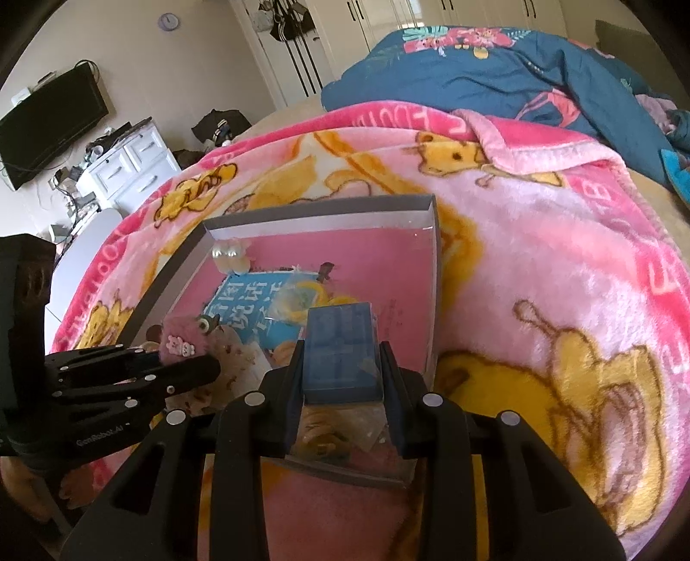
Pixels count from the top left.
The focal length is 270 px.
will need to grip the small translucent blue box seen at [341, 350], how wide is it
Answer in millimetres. 30 millimetres
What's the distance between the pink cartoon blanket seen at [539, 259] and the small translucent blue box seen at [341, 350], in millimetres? 189 millimetres
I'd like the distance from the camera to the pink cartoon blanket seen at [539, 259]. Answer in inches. 7.0 inches
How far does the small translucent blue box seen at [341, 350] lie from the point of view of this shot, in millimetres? 103 millimetres
